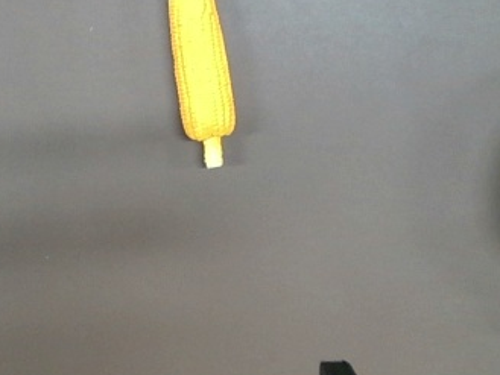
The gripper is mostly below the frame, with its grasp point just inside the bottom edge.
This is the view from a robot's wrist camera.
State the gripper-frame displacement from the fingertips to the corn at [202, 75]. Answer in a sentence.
To land the fingertips on the corn at [202, 75], translate the gripper 28mm to the right, 90mm up and 377mm forward.

